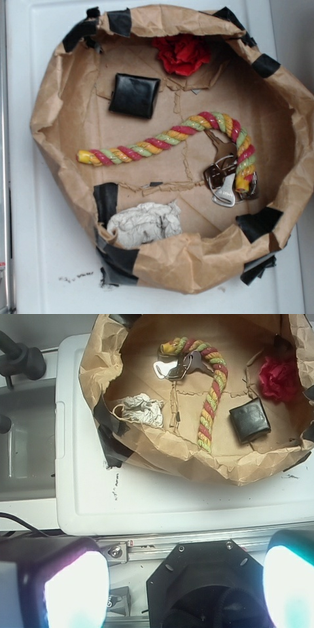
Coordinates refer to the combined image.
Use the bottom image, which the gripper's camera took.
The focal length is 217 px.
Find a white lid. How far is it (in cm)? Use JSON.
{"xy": [196, 500], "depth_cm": 28.2}
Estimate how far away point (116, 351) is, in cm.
20.5
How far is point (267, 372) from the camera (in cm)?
26.2
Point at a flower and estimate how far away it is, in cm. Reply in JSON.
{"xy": [279, 378], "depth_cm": 25.1}
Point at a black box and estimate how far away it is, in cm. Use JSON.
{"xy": [250, 419], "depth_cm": 26.3}
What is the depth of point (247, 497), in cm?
28.1
